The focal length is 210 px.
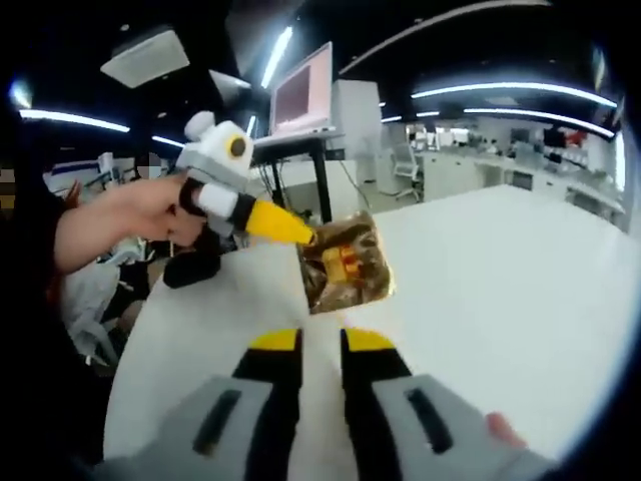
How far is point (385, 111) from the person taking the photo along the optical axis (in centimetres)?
439.5

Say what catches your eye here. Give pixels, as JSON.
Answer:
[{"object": "clear pack", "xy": [350, 265]}, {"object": "white bench", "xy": [500, 280]}]

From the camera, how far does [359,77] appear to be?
3.763m

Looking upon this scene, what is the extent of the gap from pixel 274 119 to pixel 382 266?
684 millimetres

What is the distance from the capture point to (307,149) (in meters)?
0.594

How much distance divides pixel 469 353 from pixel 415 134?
528.4cm

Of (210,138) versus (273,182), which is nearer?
(210,138)

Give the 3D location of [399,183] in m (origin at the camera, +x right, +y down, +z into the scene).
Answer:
(1.374, -0.950, 3.368)

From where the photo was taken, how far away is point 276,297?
0.715 ft

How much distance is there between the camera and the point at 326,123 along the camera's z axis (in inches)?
16.74

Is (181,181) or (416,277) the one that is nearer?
(181,181)

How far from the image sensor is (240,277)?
264 mm

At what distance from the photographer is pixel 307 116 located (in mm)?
475

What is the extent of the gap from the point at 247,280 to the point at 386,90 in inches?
218.21

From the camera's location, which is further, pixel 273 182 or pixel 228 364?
pixel 273 182

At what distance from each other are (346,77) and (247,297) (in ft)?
16.996

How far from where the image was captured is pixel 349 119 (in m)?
4.098

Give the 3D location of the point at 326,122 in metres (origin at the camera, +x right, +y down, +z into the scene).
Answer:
(0.015, -0.263, 0.425)
